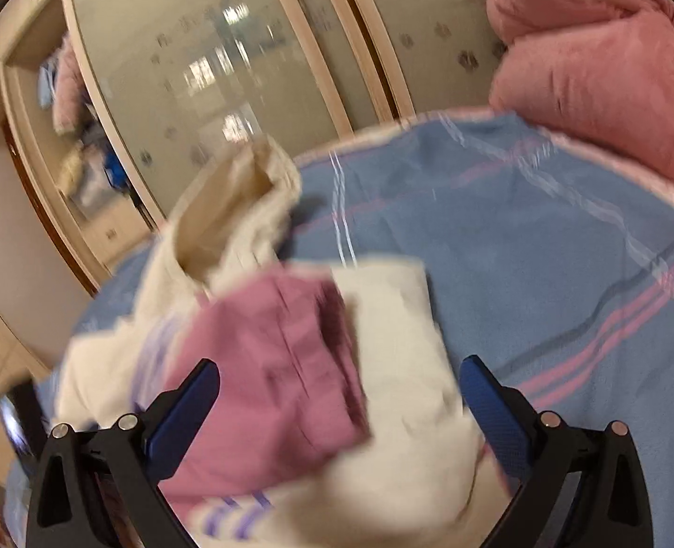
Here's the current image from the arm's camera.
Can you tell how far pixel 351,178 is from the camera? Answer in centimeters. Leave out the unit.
57.6
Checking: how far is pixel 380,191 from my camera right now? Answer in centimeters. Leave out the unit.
47.5
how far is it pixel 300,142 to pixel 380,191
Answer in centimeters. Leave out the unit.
56.5
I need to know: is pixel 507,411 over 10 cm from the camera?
no
